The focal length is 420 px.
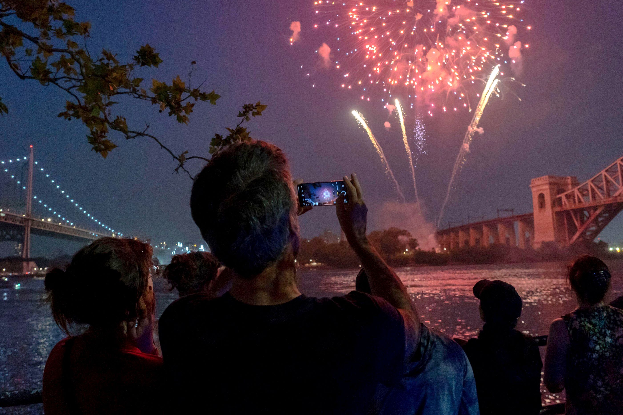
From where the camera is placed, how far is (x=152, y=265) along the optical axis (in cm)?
170

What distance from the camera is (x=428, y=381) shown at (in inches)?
49.3

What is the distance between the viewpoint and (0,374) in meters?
16.9

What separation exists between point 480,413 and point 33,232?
71.5m

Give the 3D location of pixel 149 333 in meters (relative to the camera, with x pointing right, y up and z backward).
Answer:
(-0.67, -0.52, -1.71)

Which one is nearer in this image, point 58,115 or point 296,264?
point 296,264

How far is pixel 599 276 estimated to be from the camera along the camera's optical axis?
226 cm

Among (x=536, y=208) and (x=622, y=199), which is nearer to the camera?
(x=622, y=199)

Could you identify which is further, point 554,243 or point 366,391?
point 554,243

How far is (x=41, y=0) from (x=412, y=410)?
3.09m

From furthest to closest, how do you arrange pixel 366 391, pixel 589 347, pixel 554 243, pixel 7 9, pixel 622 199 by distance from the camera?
1. pixel 554 243
2. pixel 622 199
3. pixel 7 9
4. pixel 589 347
5. pixel 366 391

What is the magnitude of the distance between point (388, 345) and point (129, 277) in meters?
1.02

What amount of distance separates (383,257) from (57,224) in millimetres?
70673

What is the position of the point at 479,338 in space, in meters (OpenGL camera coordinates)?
(0.82, -0.64, -2.04)

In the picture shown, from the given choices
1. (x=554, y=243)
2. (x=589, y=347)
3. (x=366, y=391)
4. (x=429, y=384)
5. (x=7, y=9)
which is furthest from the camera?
(x=554, y=243)

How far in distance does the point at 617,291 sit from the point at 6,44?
1639 inches

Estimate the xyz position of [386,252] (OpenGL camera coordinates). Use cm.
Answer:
(1399, -847, -7787)

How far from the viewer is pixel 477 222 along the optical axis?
2816 inches

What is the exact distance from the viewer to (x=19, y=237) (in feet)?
197

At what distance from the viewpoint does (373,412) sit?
1246 mm

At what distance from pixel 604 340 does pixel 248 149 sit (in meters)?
2.22

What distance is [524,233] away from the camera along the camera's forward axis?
6557 centimetres

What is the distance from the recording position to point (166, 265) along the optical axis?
2798 mm
